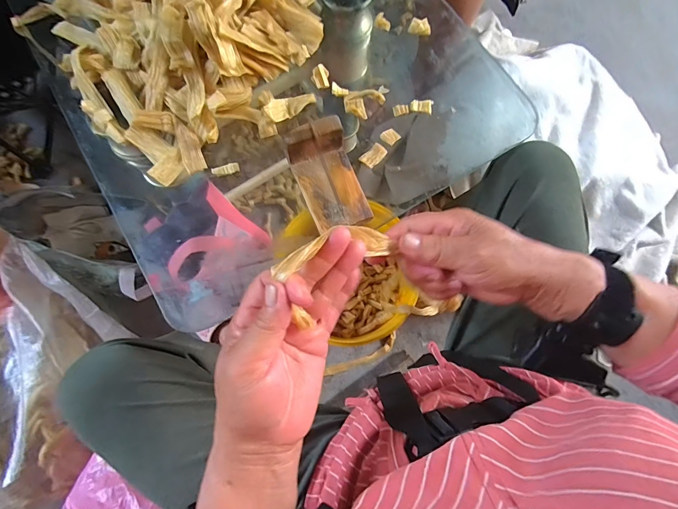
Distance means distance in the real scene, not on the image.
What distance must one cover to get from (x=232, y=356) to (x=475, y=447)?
6.72 inches

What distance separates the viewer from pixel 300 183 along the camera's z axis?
38.7cm

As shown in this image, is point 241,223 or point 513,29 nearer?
point 241,223

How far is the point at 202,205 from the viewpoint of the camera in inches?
24.89

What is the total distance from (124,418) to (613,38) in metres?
1.383

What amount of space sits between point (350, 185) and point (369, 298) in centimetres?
34.0

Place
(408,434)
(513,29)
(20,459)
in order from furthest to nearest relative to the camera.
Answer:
(513,29), (20,459), (408,434)

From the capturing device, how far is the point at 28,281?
0.690m

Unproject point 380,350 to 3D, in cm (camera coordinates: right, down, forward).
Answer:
(9.4, 21.9, 80.6)

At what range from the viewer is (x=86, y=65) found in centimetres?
41.6

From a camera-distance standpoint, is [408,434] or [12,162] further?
[12,162]

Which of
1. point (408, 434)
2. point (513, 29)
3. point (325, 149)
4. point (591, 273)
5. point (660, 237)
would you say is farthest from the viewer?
point (513, 29)

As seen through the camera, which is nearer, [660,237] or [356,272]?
[356,272]

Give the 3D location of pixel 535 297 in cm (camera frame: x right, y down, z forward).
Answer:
(15.3, 3.4, 27.7)

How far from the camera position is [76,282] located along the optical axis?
2.355ft

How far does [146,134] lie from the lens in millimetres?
403

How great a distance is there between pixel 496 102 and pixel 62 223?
2.577 feet

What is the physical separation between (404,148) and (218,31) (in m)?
0.553

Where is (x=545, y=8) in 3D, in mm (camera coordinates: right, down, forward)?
(589, -701, 1012)

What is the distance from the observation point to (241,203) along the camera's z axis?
33.68 inches

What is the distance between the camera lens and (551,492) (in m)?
0.189

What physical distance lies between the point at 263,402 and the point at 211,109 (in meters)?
0.327

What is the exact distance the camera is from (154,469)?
33.8 centimetres
